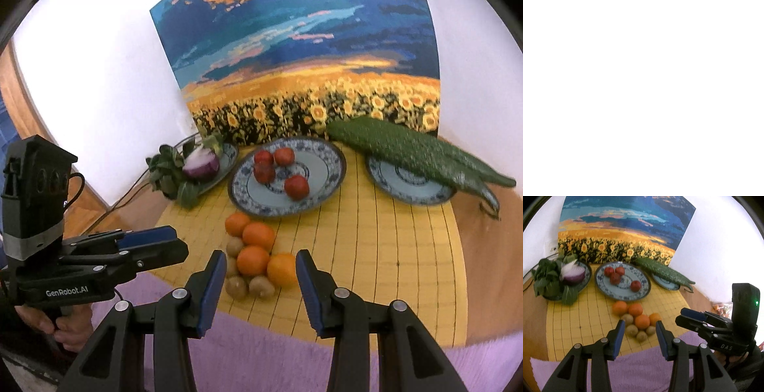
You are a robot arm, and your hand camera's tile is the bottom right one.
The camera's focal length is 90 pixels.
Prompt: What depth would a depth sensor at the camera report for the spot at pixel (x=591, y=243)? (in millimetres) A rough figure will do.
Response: approximately 236 millimetres

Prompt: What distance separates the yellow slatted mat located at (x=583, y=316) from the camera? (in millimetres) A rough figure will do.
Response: approximately 175 millimetres

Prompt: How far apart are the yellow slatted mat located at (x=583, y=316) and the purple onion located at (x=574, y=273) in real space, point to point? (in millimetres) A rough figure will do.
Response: approximately 104 millimetres

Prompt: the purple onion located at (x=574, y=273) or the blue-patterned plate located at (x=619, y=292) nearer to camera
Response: the purple onion

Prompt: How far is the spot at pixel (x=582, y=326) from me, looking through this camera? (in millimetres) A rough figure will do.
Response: approximately 163 millimetres

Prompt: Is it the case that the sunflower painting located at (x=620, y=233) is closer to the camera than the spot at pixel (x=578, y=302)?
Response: no

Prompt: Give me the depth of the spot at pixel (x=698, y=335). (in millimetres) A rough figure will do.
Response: approximately 110 millimetres

